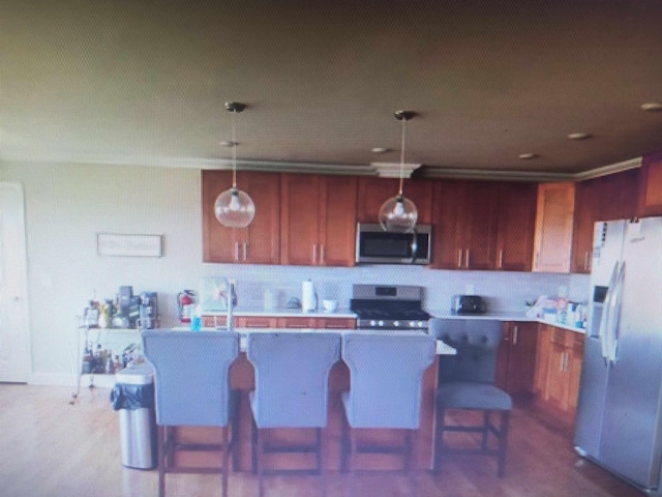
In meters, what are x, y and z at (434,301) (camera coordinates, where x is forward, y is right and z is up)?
(4.22, 1.18, -0.61)

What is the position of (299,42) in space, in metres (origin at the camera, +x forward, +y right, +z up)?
(1.43, -0.12, 0.79)

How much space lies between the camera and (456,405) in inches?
95.5

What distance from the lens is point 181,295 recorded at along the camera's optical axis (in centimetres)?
386

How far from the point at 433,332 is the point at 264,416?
1342 mm

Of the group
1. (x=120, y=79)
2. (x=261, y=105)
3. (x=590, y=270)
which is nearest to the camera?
(x=120, y=79)

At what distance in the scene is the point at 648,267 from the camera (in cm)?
238

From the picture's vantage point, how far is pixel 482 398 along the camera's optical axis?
96.5 inches

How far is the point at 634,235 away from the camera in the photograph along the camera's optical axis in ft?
8.16

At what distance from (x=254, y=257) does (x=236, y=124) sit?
5.26 ft

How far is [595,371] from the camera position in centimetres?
271

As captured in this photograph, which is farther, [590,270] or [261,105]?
[590,270]

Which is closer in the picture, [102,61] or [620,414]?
[102,61]

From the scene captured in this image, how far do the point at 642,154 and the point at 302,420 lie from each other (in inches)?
129

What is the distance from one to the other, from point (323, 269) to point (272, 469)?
214 cm

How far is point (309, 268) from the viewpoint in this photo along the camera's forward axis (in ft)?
13.6

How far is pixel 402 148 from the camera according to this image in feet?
10.3

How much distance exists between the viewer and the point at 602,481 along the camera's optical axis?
2.48 metres

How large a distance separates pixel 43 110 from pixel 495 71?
265cm

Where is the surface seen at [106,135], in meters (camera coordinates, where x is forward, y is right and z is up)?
(2.94, -1.78, 0.90)

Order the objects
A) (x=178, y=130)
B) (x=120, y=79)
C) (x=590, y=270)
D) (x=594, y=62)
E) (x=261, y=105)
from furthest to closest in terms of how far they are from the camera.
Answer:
(x=590, y=270)
(x=178, y=130)
(x=261, y=105)
(x=120, y=79)
(x=594, y=62)

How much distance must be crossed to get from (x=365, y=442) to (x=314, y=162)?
2.60 metres
